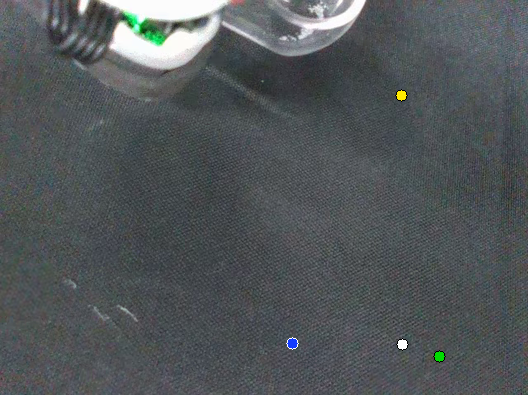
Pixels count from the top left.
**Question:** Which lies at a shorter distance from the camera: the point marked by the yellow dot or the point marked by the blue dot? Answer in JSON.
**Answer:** {"result": "point marked by the blue dot"}

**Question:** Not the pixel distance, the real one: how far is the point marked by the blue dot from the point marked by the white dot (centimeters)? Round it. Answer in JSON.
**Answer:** {"result_cm": 3}

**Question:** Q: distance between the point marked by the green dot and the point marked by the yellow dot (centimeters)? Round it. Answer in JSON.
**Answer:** {"result_cm": 8}

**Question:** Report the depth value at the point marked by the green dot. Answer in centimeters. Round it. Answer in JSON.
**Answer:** {"result_cm": 13}

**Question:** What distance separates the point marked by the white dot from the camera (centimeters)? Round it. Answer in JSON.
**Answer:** {"result_cm": 13}

